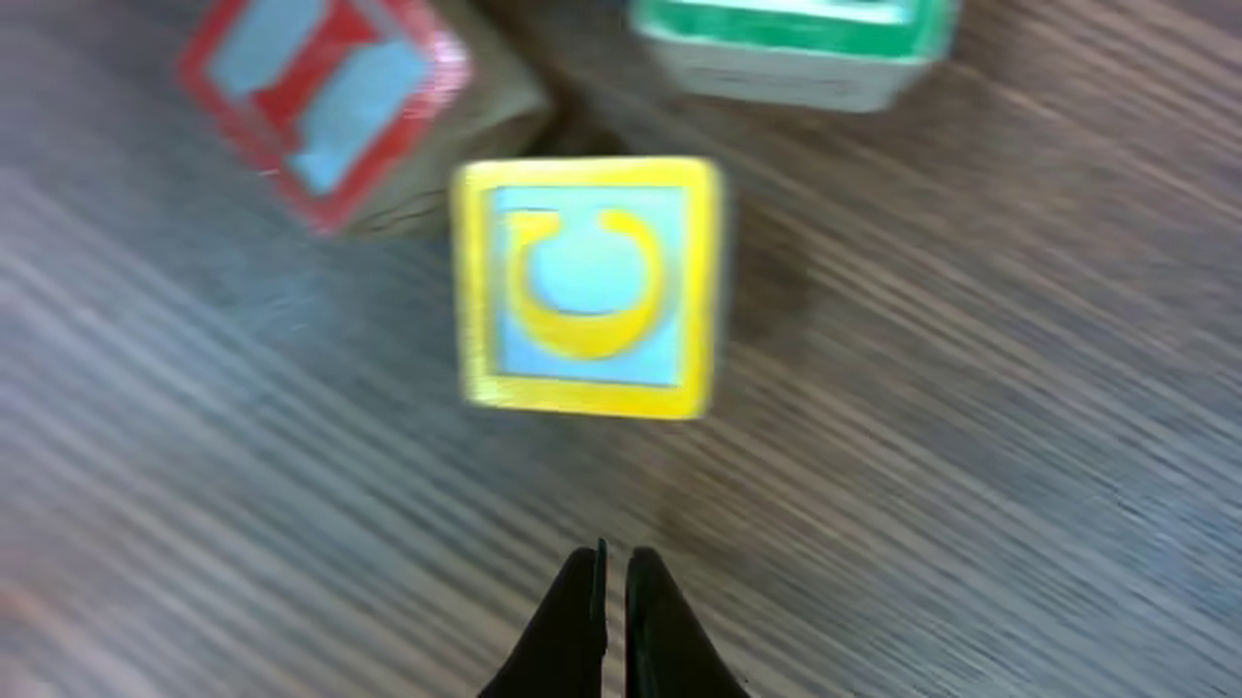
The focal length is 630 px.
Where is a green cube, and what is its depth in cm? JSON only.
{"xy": [792, 37], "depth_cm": 6.1}
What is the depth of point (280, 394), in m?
0.120
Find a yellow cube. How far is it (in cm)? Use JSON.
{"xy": [587, 287], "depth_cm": 7.4}
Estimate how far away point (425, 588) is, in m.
0.122
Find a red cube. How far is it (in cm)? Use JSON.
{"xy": [326, 101], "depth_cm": 7.4}
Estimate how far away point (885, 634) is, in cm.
10.3
